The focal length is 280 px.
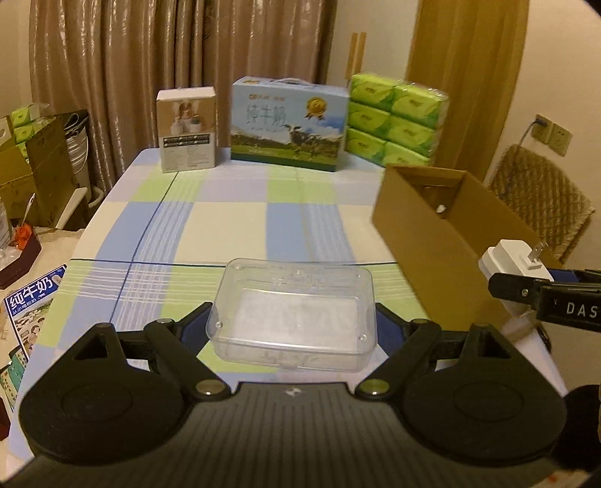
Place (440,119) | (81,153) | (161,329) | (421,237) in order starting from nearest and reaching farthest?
(161,329)
(421,237)
(440,119)
(81,153)

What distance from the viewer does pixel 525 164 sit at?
0.671 meters

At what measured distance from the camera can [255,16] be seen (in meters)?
1.037

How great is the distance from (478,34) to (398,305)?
86.9cm

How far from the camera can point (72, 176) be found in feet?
3.400

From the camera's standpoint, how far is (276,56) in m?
1.229

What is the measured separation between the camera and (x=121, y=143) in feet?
4.303

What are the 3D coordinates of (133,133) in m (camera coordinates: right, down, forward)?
(-0.905, -0.599, 1.320)

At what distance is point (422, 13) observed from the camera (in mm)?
521

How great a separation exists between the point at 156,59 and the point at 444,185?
1417 millimetres

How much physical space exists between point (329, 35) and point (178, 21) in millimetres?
773

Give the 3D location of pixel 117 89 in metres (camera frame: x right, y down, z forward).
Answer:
(-0.932, -0.790, 1.111)

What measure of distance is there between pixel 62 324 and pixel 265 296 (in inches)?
13.41

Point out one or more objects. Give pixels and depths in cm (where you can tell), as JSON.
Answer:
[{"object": "checked counter", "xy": [225, 220], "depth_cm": 48.6}, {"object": "clear plastic case", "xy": [293, 312]}, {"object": "white plug adapter", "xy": [516, 261], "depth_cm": 16.8}, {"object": "open cardboard box", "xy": [432, 232], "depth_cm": 34.6}]

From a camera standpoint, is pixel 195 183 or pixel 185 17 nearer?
pixel 195 183

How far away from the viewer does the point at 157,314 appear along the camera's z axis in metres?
0.323

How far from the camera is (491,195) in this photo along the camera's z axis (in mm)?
433

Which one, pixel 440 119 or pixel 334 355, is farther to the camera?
pixel 440 119
